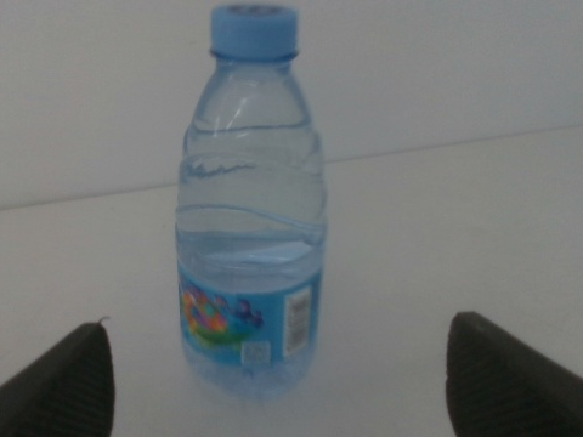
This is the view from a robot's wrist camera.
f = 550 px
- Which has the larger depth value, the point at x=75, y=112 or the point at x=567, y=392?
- The point at x=75, y=112.
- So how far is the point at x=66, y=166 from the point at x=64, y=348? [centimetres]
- Around 33.1 centimeters.
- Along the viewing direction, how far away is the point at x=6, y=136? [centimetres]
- Around 37.2 centimeters.
